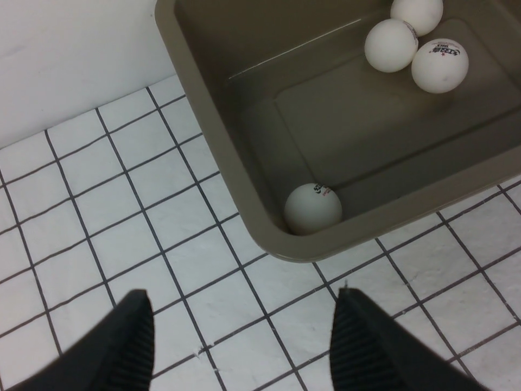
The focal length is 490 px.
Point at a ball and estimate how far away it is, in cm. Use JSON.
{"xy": [392, 42], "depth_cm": 38.1}
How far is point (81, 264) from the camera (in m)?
0.378
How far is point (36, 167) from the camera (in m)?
0.416
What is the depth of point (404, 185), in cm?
36.7
